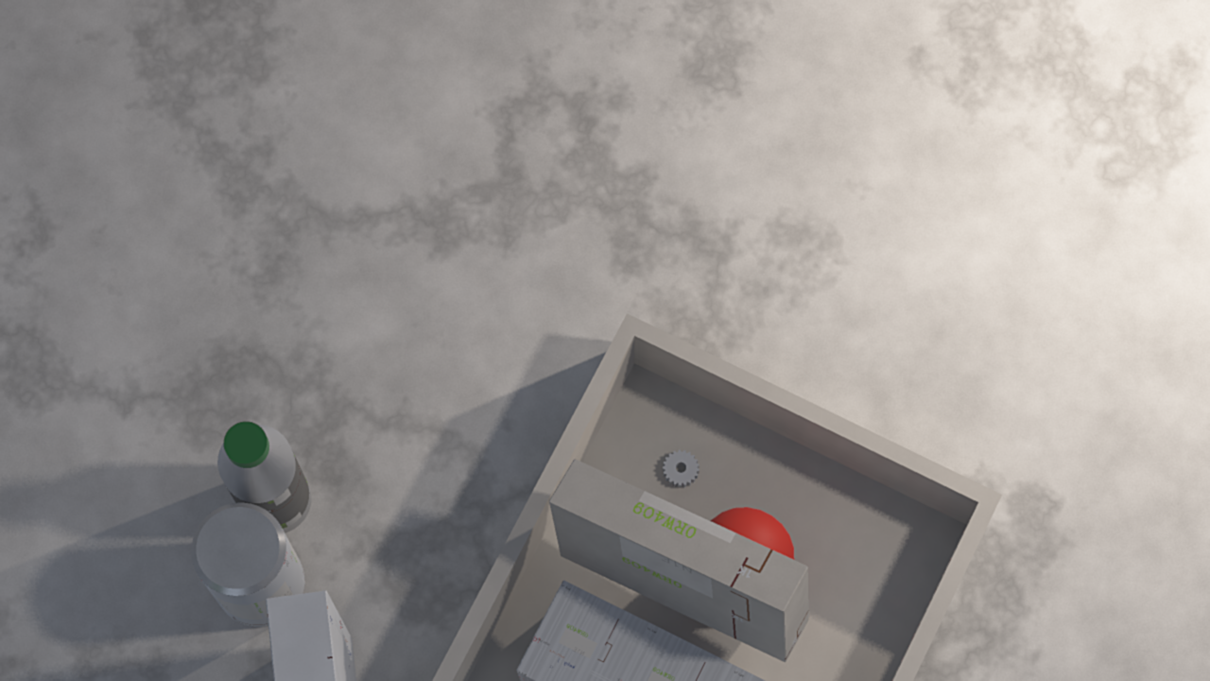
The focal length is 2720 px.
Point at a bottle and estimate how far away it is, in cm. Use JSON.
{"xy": [264, 473], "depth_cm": 188.2}
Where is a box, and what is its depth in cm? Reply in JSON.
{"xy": [681, 560], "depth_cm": 184.0}
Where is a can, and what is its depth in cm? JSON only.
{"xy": [246, 561], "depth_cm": 188.2}
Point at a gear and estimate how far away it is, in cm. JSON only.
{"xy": [678, 476], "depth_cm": 201.0}
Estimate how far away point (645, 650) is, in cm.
190.6
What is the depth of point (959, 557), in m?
1.927
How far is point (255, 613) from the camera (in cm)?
194.1
